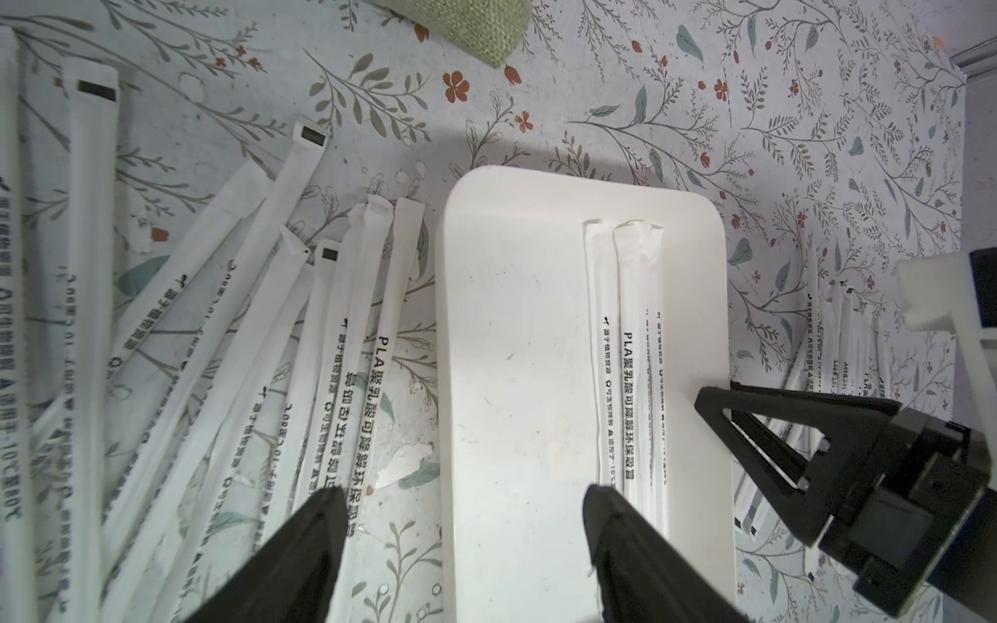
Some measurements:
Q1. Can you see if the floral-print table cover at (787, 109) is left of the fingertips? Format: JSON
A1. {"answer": false}

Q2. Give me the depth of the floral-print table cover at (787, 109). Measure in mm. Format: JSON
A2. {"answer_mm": 315}

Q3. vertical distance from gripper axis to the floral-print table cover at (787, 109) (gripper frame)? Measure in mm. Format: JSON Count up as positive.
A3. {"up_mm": 96}

